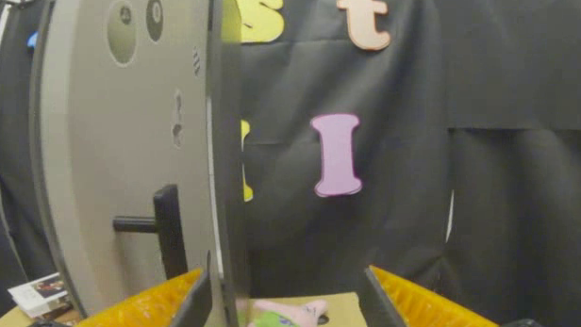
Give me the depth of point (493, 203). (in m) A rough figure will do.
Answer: Maybe 0.76 m.
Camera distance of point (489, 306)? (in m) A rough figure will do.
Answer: That's 0.71 m.
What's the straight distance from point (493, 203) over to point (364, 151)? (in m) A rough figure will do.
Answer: That's roughly 0.46 m.
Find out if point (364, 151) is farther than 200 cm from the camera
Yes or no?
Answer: no
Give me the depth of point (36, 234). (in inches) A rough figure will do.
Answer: Its depth is about 33 in.
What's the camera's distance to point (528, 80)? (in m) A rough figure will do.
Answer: Depth: 0.57 m.
